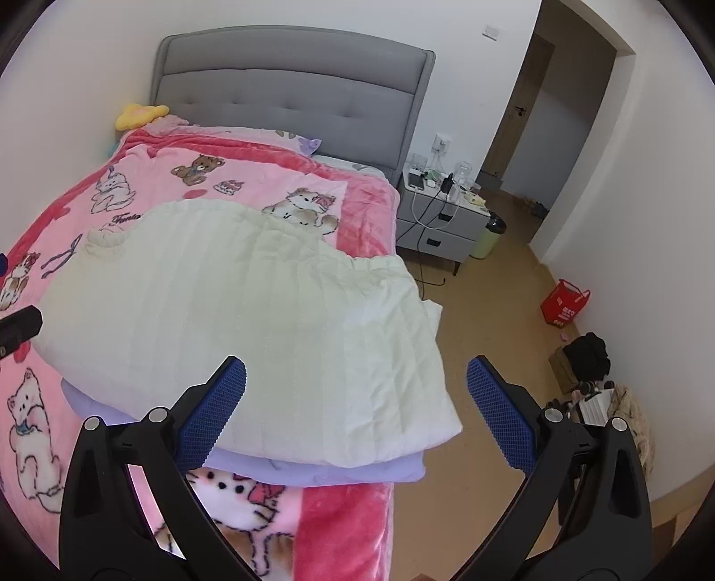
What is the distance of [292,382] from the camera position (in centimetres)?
19.7

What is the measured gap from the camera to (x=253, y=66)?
3.196 feet

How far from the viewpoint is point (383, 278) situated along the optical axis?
0.305m

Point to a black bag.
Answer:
(588,353)

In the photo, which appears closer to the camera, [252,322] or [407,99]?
[252,322]

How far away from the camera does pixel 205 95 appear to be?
1021mm

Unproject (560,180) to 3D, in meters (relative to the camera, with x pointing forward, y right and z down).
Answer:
(2.564, 2.570, -1.299)

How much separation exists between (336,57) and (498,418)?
1430 millimetres

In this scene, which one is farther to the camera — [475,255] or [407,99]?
[475,255]

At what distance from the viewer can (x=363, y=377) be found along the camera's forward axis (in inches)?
8.92

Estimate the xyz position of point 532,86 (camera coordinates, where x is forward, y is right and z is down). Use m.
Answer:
(1.897, 1.905, -2.126)

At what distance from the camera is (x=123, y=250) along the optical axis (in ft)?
0.686

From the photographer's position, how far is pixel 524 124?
2.250 metres

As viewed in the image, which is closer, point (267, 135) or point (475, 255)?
point (267, 135)

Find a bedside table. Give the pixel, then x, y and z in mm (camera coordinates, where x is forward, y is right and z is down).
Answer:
(438, 224), at (1275, 402, -289)

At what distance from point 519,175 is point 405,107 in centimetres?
239.3

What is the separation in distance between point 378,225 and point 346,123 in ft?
2.223

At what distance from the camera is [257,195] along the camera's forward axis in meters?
0.769

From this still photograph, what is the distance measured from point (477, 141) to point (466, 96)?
27.8 centimetres

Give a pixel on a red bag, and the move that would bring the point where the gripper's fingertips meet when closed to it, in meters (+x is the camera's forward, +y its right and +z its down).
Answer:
(564, 304), offset (1.173, 1.257, 0.090)
